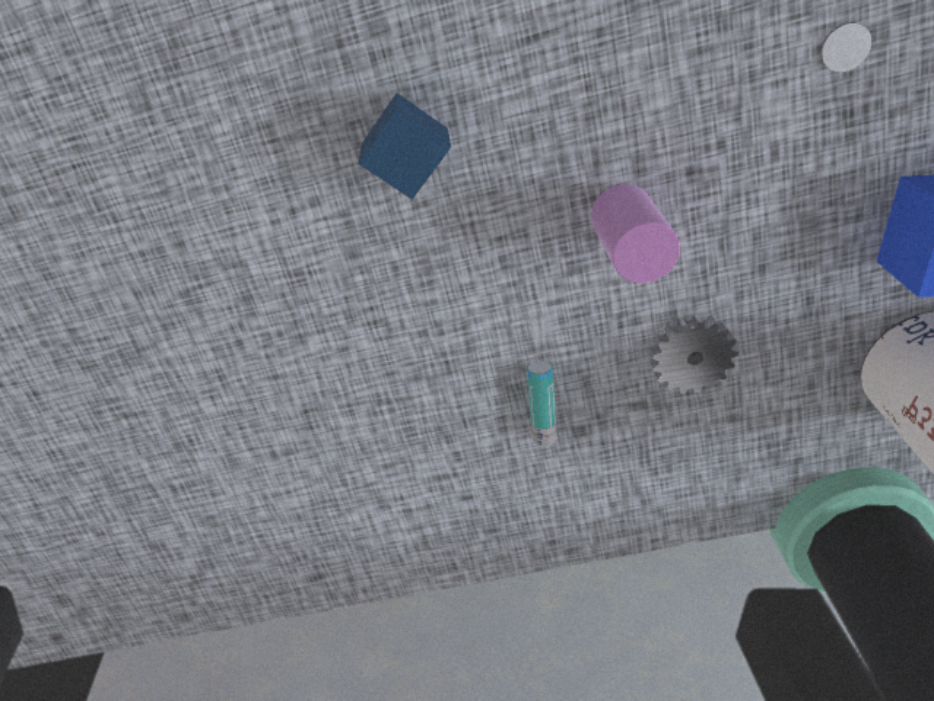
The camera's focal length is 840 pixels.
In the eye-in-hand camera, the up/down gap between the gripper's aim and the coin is 2.3 centimeters up.
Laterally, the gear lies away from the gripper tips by 16.9 centimeters to the right.
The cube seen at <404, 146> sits 29.4 centimeters from the gripper's fingertips.
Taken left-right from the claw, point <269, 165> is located 5.5 centimeters to the left.
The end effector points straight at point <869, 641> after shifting 25.9 centimeters to the right and 26.0 centimeters down.
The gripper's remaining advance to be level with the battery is 31.0 centimeters.
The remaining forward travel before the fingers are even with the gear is 31.4 centimeters.
